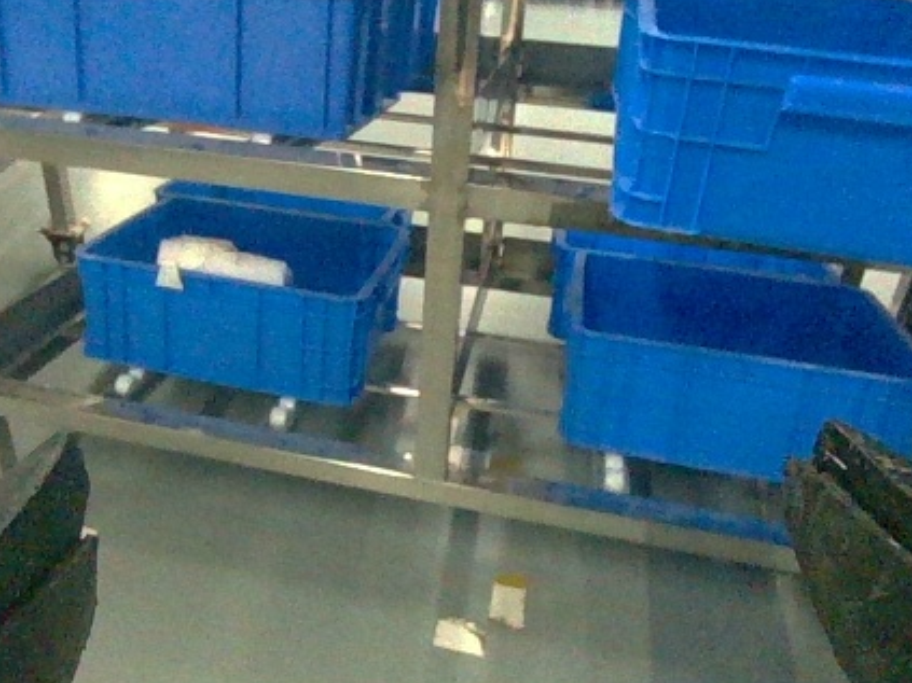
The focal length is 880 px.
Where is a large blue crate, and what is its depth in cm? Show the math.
Pixel: (298, 339)
Edge pixels: (80, 268), (380, 318)
Apparent size = sqrt((380 - 80)^2 + (318 - 268)^2) = 304 px
Physical size ≈ 42.0 cm
Depth = focal length * physical size / apparent size = 880 * 42.0 / 304 = 121.6 cm
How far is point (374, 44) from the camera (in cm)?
97.9
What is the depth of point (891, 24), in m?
0.98
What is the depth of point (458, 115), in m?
0.83
